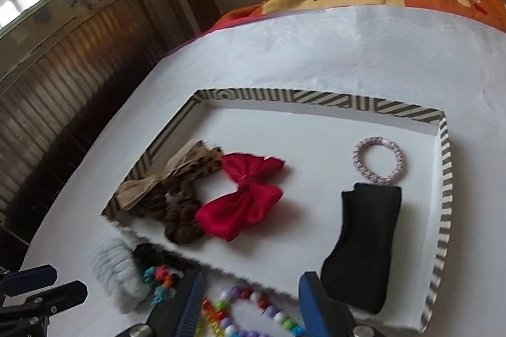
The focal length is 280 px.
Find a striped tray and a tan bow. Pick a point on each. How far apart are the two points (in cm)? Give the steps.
Striped tray: at (313, 130), depth ≈ 31.8 cm
Tan bow: at (195, 153), depth ≈ 30.6 cm
Difference across the image ≈ 13.8 cm
Depth difference = 31.8 - 30.6 = 1.2 cm
Total distance = √(difference across the image² + depth difference²) = √(13.8² + 1.2²) = 13.9 cm
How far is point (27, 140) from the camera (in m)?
0.42
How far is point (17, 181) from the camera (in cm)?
41.7
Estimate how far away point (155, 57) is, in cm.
67.1
